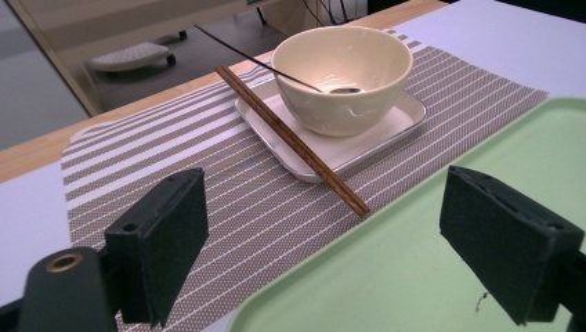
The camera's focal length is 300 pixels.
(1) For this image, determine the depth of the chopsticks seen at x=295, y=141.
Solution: 25.3 centimetres
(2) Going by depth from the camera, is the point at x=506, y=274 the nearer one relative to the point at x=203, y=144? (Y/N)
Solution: Y
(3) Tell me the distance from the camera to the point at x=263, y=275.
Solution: 20.0 centimetres
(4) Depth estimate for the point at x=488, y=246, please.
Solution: 7.7 centimetres
